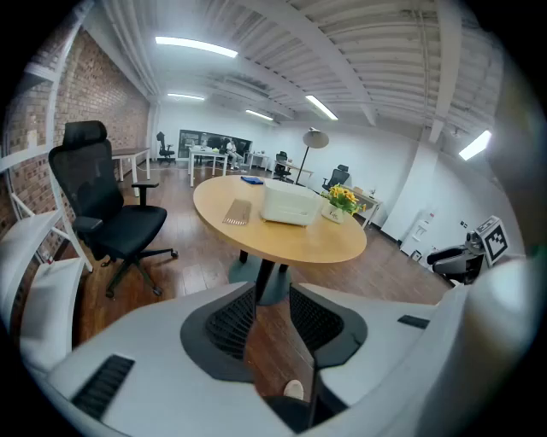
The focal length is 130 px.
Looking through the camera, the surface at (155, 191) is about 188.3 cm away.
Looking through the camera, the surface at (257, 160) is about 610.6 cm away.
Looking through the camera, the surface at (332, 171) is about 382.2 cm away.
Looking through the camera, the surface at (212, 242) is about 127.4 cm away.
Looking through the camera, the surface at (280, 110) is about 419.6 cm away.
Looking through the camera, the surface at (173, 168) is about 333.4 cm away.
